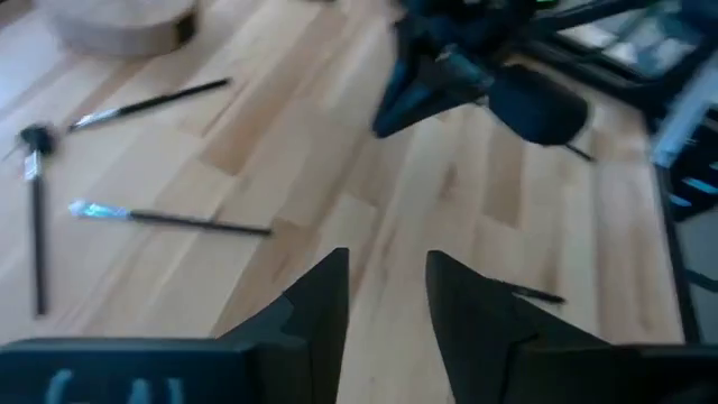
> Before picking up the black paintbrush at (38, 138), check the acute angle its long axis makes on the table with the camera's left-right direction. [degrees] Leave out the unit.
66
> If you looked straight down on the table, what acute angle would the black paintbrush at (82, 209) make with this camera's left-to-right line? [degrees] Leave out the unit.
1
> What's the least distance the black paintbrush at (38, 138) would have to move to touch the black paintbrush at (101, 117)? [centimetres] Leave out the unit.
1.4
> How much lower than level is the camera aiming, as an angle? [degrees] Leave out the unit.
56
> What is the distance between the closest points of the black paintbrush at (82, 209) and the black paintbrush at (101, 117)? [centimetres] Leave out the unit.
7.0
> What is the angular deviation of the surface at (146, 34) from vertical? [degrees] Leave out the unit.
8
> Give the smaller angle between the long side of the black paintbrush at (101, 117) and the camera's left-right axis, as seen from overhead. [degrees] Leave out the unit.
37
